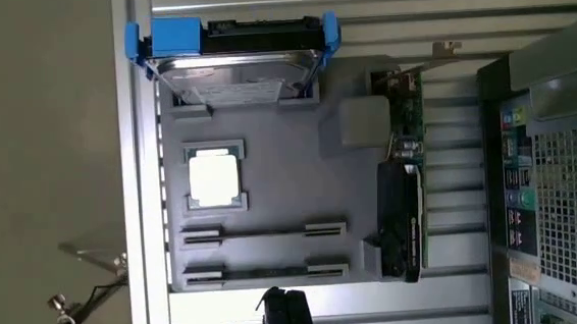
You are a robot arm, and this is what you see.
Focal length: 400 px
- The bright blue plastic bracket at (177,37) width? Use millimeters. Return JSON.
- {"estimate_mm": 26}
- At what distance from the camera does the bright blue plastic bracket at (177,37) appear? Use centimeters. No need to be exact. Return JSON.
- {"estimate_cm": 21}
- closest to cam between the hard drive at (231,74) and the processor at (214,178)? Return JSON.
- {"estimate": "hard drive"}
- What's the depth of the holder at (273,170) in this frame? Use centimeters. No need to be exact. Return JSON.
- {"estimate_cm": 36}
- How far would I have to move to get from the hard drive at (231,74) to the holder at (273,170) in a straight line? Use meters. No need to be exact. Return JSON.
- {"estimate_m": 0.14}
